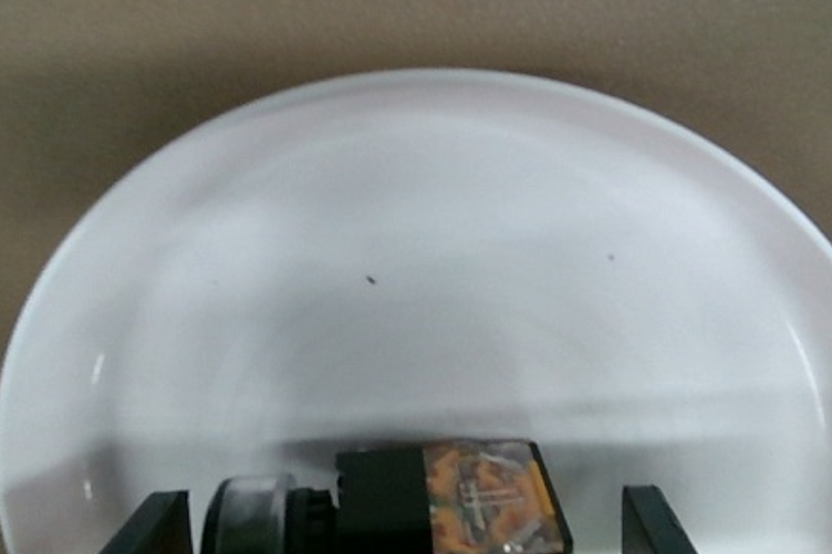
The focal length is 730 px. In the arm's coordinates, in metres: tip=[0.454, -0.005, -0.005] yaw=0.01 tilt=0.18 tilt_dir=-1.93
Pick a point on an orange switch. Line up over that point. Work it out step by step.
Orange switch: at (413, 545)
Going straight down, the gripper lands at: (406, 501)
Gap right in the picture ≈ 0.005 m
Gap up in the picture ≈ 0.012 m (measured parallel to the ground, though from here the point appears below the landing spot)
Picture right, in the arm's axes = (cos(yaw), sin(yaw)) = (cos(0.01), sin(0.01)) = (1.000, 0.010)
Picture up, in the arm's axes = (-sin(yaw), cos(yaw)) = (-0.010, 1.000)
Move = gap right × picture right + gap up × picture up = 0.005 × (1.000, 0.010) + 0.012 × (-0.010, 1.000) = (0.005, 0.012) m
Goal = tip + move = (0.454, -0.005) + (0.005, 0.012) = (0.459, 0.007) m
Length of the move = √(0.005² + 0.012²) = 0.013 m
Lined up to begin with (within 0.02 m)? 0.013 < 0.02, so yes
